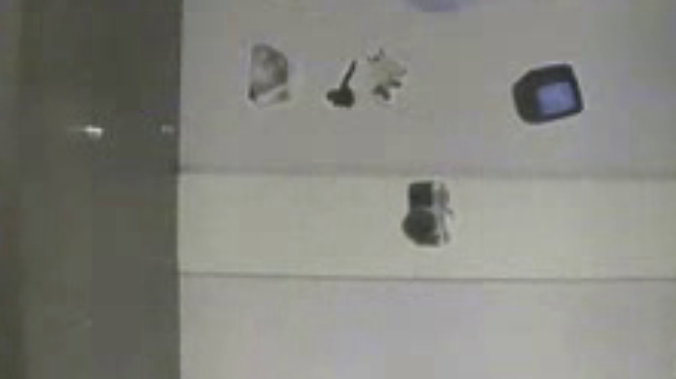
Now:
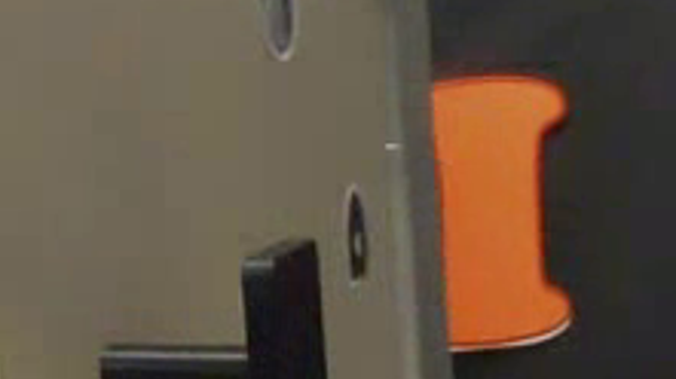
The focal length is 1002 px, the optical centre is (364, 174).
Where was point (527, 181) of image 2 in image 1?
out of view
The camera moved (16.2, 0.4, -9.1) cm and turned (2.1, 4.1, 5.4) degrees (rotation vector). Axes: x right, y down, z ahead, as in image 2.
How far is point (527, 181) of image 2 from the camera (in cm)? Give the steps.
Same point in image 1: out of view, so can't triangulate
Depth by eye ≈ 91.6 cm
